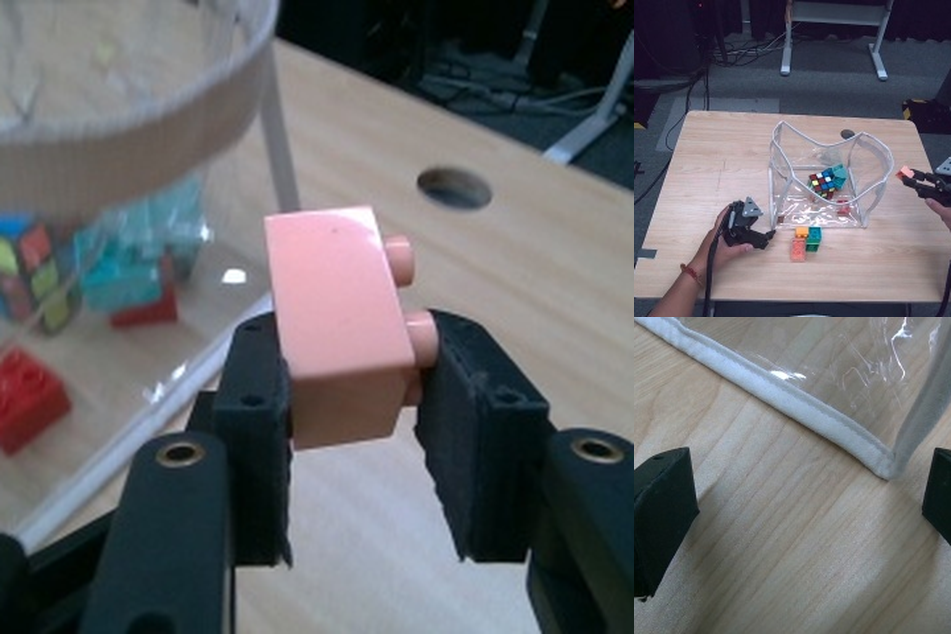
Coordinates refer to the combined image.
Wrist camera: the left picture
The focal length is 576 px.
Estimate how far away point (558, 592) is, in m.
0.067
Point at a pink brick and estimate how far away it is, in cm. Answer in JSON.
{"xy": [339, 323], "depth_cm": 9.0}
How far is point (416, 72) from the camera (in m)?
1.714
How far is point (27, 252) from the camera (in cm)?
23.5
